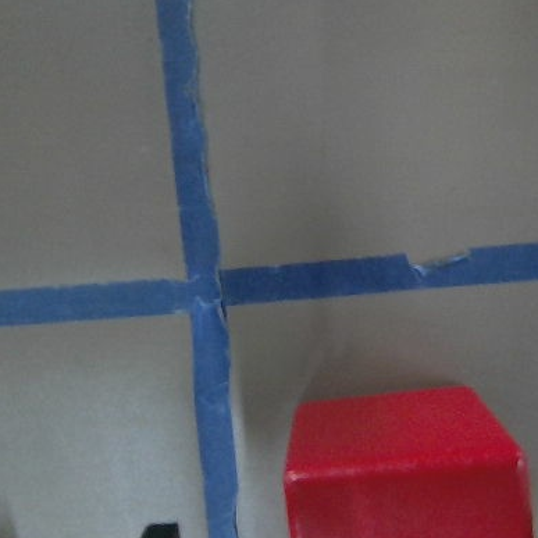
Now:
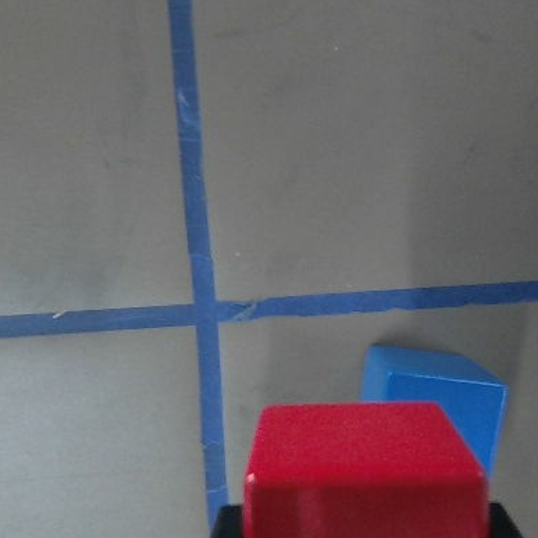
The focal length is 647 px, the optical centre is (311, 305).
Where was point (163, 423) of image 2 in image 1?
out of view
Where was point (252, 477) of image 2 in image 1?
moved
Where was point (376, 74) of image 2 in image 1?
out of view
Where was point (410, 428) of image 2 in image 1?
moved
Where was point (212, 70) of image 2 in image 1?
out of view
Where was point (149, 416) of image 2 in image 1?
out of view
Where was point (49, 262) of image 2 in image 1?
out of view
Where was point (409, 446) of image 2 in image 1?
moved
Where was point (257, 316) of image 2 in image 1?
out of view
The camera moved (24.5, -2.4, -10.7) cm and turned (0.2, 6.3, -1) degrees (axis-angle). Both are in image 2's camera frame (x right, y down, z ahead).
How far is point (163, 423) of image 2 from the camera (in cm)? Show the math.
Same point in image 1: out of view, so can't triangulate
Depth by eye ≈ 29.8 cm
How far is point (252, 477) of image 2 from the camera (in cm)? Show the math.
Same point in image 1: it moved, so can't triangulate
Depth by eye ≈ 13.4 cm
